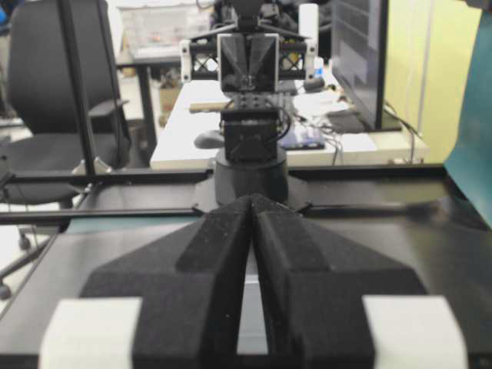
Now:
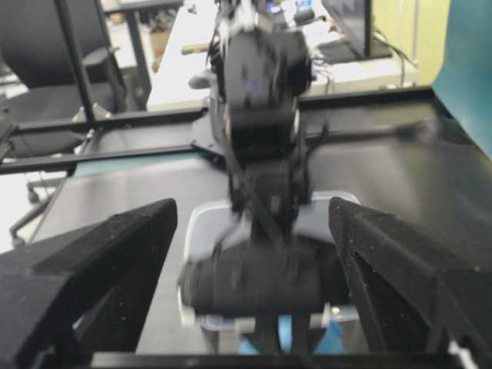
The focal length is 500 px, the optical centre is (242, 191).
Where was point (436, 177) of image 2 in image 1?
[450, 263]
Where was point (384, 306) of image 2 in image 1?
on the gripper
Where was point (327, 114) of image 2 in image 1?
[335, 186]
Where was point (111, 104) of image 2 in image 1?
[113, 158]
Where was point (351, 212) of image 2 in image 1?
on the gripper
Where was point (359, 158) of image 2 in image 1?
[368, 236]
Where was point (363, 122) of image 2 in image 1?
[372, 197]
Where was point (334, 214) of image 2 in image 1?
on the gripper
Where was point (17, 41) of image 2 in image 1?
[26, 87]
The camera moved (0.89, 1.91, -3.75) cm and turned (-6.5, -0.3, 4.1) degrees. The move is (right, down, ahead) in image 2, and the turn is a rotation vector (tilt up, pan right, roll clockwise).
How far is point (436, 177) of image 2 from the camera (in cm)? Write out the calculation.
Match in image 1: (450, 263)
Lens distortion: small
Without the rotation = (450, 263) rotated by (6.5, 0.3, -4.1) degrees = (454, 191)
Parallax in x = 454 - 436 = 18 px
Pixels from centre = 454 - 242 = 212 px
Depth = (focal length · move right - pixels from centre · move ahead) / parallax = (500 · 0.89 - 212 · (-3.75)) / 18 = (445 - (-795)) / 18 = 1240 / 18 = 68.9 cm
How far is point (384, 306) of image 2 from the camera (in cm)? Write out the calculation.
Match in image 1: it moves with the camera, so can't triangulate
Depth by eye ≈ 12.2 cm
